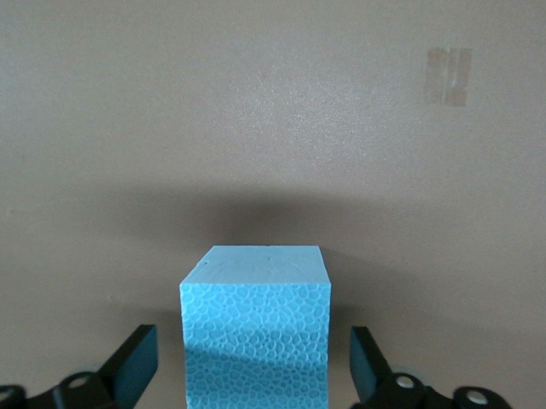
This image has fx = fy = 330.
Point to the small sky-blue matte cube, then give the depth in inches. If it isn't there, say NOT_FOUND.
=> 256,328, 4.9 inches
